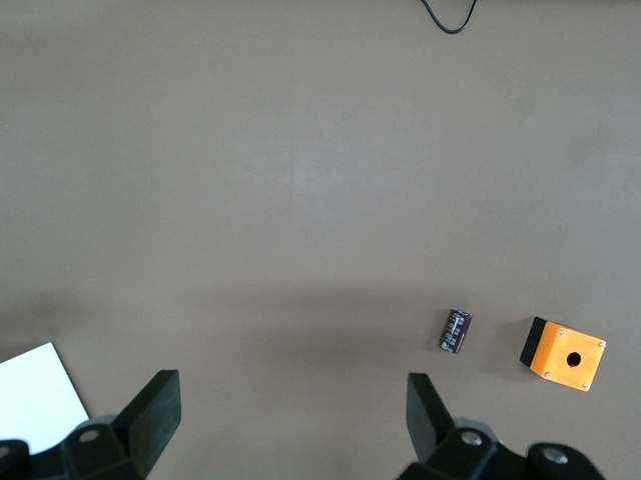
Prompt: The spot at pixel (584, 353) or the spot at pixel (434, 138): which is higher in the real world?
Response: the spot at pixel (584, 353)

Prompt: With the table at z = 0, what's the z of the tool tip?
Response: ~43.5 cm

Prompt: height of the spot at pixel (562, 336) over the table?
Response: ~5.9 cm

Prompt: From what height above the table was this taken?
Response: ~59.4 cm

